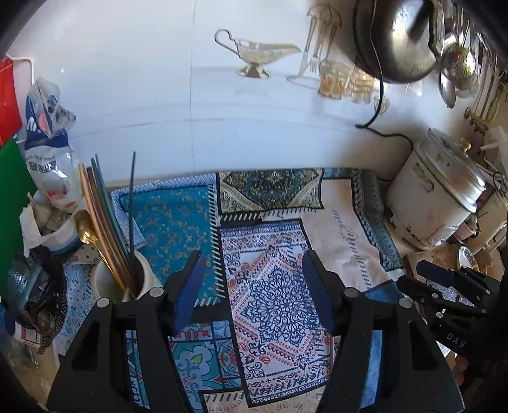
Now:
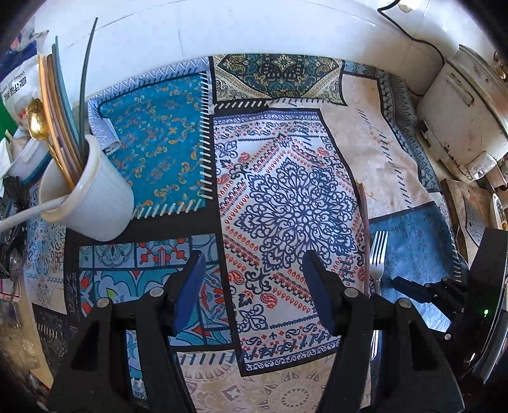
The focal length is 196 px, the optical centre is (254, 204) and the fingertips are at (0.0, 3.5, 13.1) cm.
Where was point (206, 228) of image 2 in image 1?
[222, 317]
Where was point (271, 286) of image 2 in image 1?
[266, 351]
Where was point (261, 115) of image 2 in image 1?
[256, 229]
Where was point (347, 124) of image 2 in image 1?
[322, 229]
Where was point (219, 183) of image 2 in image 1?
[228, 286]
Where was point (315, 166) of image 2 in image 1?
[295, 270]
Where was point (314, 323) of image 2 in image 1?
[295, 372]
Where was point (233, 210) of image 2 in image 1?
[239, 305]
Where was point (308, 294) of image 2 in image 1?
[290, 355]
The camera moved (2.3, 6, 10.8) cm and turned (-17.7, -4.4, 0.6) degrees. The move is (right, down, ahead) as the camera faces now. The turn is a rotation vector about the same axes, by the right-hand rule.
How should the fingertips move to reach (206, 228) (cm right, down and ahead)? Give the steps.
Match in image 1: (222, 317)
Lens distortion: too large to triangulate
Depth by eye ≈ 19.6 cm
Right of the camera ≈ -5.0 cm
Down from the camera ≈ 2.4 cm
Offset = (right, down, depth) - fingertips = (-5.0, 2.4, 19.6) - (0.0, 3.5, 13.1) = (-5.0, -1.1, 6.5) cm
Would closing now pinch that exact spot? no
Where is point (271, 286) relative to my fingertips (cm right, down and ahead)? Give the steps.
Match in image 1: (266, 351)
Lens distortion: too large to triangulate
Depth by eye ≈ 17.8 cm
Right of the camera ≈ 1.6 cm
Down from the camera ≈ 7.9 cm
Offset = (right, down, depth) - fingertips = (1.6, 7.9, 17.8) - (0.0, 3.5, 13.1) = (1.6, 4.4, 4.7) cm
Would closing now pinch that exact spot? no
